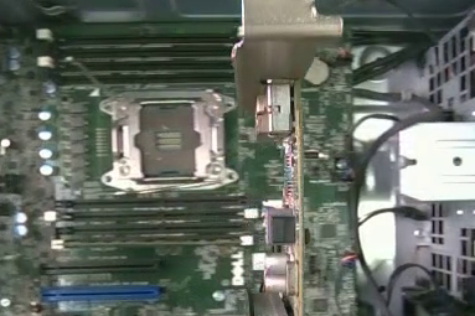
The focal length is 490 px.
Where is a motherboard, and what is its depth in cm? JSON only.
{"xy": [125, 203], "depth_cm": 37.3}
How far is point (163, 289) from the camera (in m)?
0.38
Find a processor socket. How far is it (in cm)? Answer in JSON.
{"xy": [168, 133], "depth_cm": 37.2}
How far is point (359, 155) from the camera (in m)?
0.38
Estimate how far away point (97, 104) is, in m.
0.37
